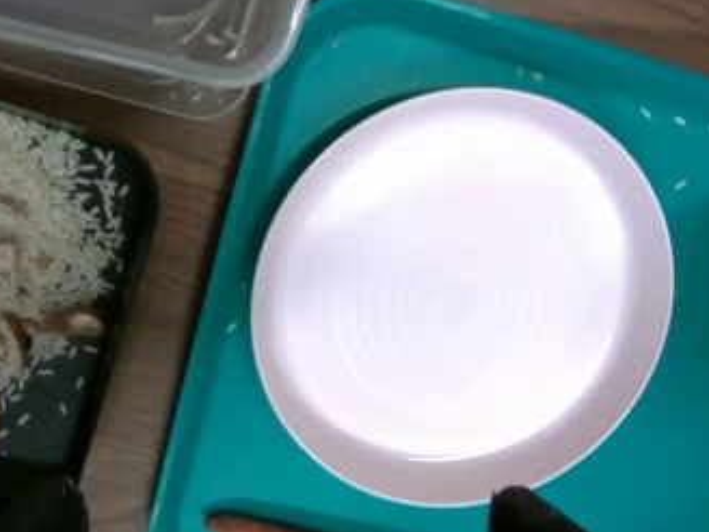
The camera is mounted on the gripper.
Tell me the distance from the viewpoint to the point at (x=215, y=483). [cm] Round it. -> 32
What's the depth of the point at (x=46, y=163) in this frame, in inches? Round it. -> 11
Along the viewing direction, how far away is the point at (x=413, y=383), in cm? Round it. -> 33
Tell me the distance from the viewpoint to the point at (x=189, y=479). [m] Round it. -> 0.32
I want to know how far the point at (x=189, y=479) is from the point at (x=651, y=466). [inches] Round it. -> 9
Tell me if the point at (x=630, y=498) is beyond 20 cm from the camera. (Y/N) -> Y
